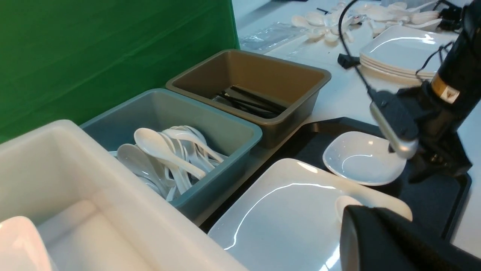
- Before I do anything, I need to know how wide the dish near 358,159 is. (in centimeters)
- around 12.6 cm
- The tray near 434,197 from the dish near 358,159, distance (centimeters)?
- around 13.2 cm
